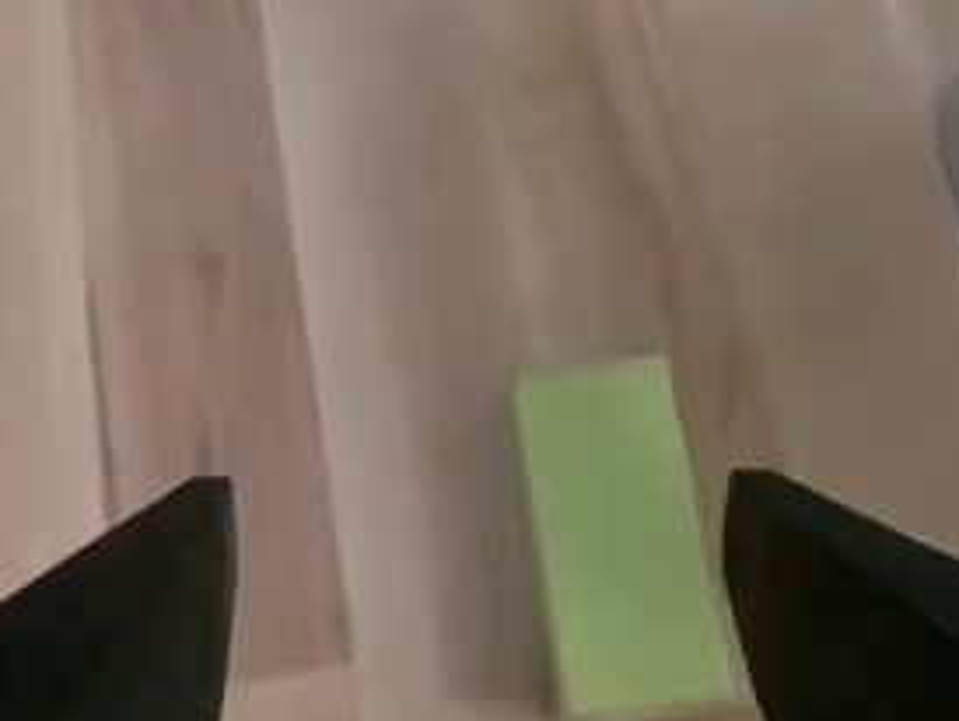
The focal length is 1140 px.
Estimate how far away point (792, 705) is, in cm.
9.0
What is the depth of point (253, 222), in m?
0.24
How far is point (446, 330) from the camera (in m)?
0.23
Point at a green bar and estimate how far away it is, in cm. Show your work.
Pixel: (621, 544)
Opposite edges: (600, 363), (656, 720)
Apparent size = √((656 - 600)² + (720 - 363)²) = 361 px
Actual size ≈ 6.7 cm
Distance from the camera = focal length × actual size / apparent size = 1140 × 6.7 / 361 = 21.2 cm
